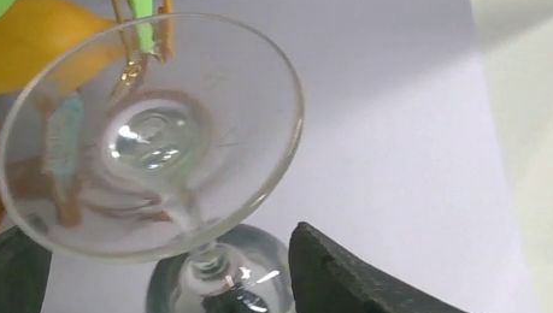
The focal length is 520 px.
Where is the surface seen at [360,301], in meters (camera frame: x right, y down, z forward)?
(0.014, 0.025, 0.093)

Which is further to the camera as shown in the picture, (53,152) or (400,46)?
(400,46)

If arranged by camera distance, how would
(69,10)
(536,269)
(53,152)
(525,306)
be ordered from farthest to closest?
(536,269) > (525,306) > (69,10) > (53,152)

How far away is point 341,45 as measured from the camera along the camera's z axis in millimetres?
975

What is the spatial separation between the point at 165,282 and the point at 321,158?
743mm

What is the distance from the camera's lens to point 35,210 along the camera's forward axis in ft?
0.318

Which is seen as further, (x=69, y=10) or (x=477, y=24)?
(x=477, y=24)

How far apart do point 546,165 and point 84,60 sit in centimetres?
104.8

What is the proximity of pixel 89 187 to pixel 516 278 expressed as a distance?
90.8cm

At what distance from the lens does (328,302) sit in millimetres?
113

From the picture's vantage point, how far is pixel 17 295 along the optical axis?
0.369 ft

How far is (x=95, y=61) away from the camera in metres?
0.120

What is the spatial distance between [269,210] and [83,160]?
2.551ft

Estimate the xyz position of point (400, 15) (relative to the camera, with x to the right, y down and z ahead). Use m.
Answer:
(0.219, -0.257, 0.999)

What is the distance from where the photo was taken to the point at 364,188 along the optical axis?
906 mm

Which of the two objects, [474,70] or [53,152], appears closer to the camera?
[53,152]

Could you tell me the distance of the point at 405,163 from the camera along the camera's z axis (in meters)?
0.925

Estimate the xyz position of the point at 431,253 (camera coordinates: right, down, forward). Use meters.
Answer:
(0.245, 0.157, 0.886)

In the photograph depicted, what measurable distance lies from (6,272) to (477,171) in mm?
914

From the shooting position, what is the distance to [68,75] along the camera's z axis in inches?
4.63

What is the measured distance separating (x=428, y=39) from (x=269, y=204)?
16.41 inches

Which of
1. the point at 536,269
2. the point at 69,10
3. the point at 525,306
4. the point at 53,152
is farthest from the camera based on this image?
the point at 536,269

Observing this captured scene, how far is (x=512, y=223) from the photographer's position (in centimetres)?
91.5
